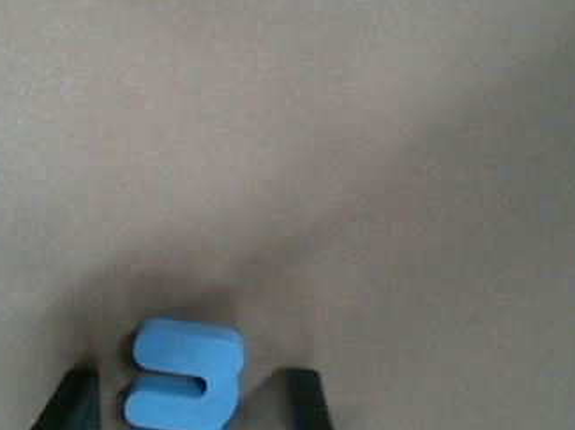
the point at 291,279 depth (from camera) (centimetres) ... 15.5
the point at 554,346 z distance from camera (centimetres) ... 16.6
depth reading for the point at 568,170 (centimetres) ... 15.7
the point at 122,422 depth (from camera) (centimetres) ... 15.8
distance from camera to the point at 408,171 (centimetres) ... 15.2
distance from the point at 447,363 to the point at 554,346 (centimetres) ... 2.6
